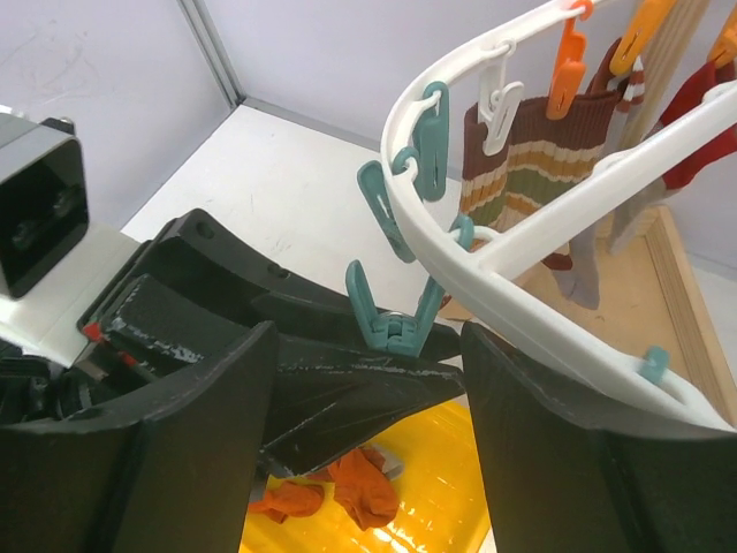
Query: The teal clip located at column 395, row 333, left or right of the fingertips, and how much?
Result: 0.4 inches to the right.
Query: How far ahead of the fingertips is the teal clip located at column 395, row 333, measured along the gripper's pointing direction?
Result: 0.6 inches.
